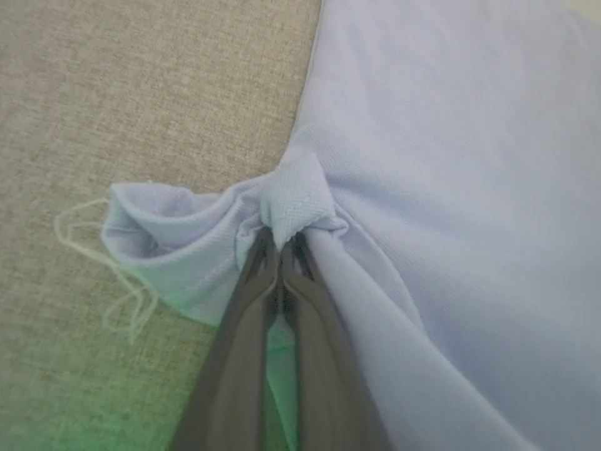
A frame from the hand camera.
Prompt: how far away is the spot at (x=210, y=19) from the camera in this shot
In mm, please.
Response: Around 120 mm

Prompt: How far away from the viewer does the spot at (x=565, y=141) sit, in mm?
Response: Around 171 mm

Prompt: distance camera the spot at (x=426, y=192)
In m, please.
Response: Around 0.128 m

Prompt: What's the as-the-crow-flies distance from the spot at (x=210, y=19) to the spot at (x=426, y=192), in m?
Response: Around 0.115 m

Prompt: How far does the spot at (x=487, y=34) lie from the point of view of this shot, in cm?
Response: Around 18.3 cm

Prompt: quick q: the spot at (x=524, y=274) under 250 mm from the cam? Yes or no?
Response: Yes

